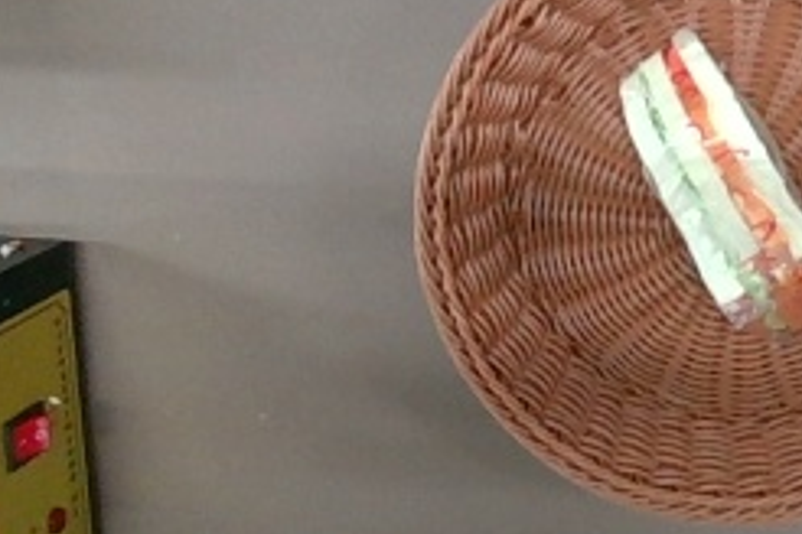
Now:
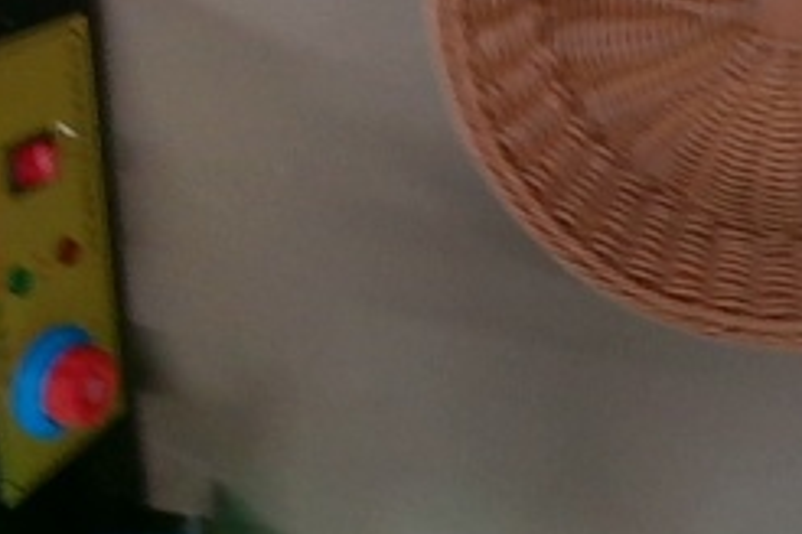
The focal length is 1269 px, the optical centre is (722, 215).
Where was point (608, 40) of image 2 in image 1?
[574, 261]
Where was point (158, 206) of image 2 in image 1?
[138, 466]
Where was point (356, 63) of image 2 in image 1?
[335, 306]
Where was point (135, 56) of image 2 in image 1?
[114, 323]
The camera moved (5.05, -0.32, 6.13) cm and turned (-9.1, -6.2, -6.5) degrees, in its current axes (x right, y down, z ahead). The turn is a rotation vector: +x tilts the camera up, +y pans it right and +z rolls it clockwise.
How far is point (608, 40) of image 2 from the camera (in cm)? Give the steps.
Same point in image 1: (574, 261)
Lens distortion: small
With the camera's turn undone = (574, 261) rotated by (9.1, 6.2, 6.5) degrees = (719, 50)
Parallax in x = 719 - 608 = 111 px
Pixels from centre = 719 - 722 = -3 px
Depth = (focal length * move right - pixels from centre * move ahead) / parallax = (1269 * 5.05 - (-3) * 6.13) / 111 = (6408.45 - (-18.39)) / 111 = 6426.84 / 111 = 57.9 cm
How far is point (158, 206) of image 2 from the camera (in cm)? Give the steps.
Same point in image 1: (138, 466)
Lens distortion: small
With the camera's turn undone = (138, 466) rotated by (9.1, 6.2, 6.5) degrees = (292, 199)
Parallax in x = 292 - 158 = 134 px
Pixels from centre = 292 - 722 = -430 px
Depth = (focal length * move right - pixels from centre * move ahead) / parallax = (1269 * 5.05 - (-430) * 6.13) / 134 = (6408.45 - (-2635.9)) / 134 = 9044.35 / 134 = 67.5 cm
